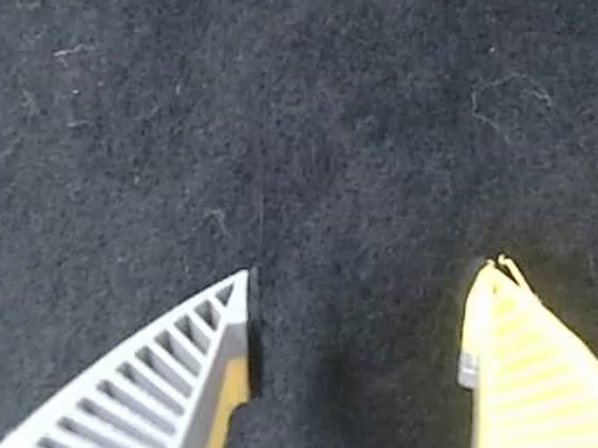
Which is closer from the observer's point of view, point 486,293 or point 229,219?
point 486,293

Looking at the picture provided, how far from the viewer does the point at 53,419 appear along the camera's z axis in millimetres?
96

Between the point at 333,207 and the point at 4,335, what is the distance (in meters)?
0.066

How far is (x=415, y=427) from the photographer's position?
13.5 centimetres

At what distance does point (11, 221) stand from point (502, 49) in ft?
0.316

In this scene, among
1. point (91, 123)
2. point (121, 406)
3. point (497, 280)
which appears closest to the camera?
point (121, 406)

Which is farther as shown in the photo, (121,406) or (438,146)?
(438,146)

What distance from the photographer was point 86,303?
14.8 centimetres

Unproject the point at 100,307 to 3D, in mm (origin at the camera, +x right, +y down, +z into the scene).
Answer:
(-36, 15, 147)

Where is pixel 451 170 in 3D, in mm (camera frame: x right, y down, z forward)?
(27, -9, 137)

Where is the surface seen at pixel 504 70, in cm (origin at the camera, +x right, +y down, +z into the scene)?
(3.6, -2.7, 13.7)

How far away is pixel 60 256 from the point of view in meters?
0.150

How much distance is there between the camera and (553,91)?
5.33 inches

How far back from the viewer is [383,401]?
0.136m

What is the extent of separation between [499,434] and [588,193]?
54 mm

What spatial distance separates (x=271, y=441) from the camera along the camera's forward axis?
13.9 centimetres

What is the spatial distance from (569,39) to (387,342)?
0.061 metres

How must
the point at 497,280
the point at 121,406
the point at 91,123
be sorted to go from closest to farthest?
the point at 121,406 < the point at 497,280 < the point at 91,123

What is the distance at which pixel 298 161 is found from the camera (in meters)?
0.143

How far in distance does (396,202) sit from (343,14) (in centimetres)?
3.6

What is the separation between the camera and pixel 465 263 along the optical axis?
0.446 feet

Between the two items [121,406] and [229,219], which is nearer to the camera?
[121,406]

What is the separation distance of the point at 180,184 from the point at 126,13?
36 mm
